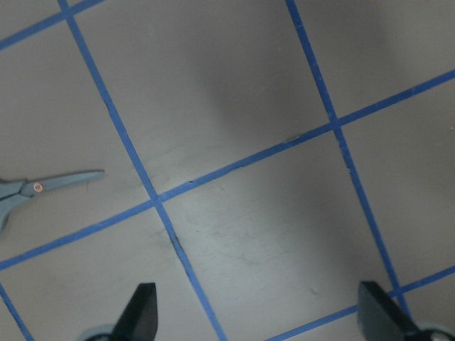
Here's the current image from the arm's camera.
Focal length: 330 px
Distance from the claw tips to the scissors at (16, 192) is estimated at 14.4 in.
